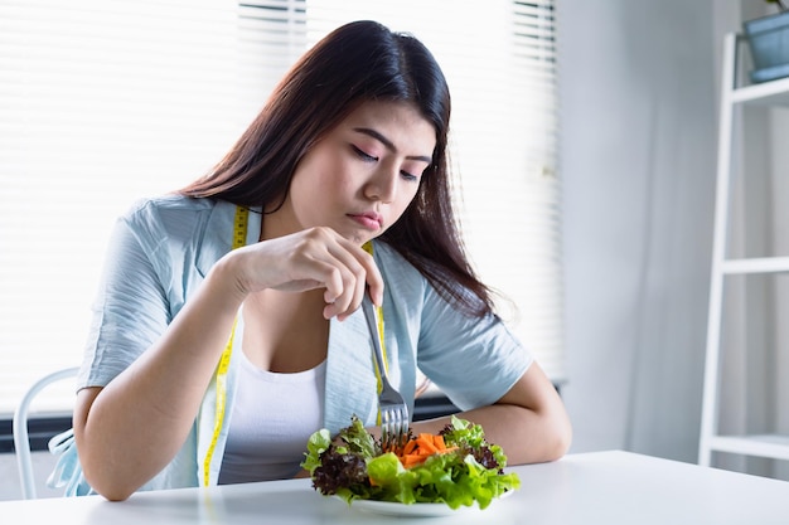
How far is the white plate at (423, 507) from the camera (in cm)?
92.7
